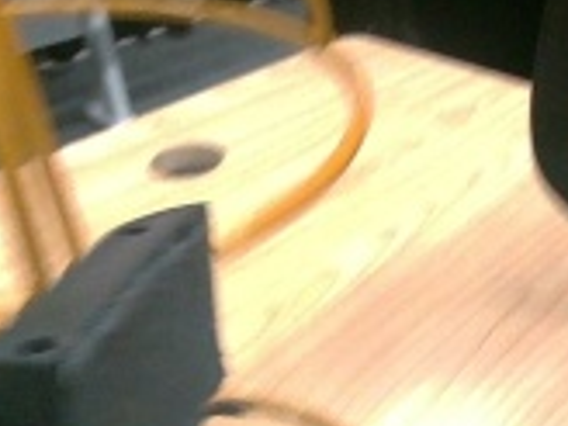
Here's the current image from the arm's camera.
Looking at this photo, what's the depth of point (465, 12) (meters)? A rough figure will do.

about 1.44 meters

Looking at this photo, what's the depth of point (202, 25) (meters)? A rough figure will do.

about 2.52 meters

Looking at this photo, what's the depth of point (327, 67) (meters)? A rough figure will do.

about 0.64 meters

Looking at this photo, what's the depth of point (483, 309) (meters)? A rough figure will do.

about 0.37 meters

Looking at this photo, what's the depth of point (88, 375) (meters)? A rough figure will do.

about 0.07 meters

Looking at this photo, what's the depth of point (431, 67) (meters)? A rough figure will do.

about 0.63 meters

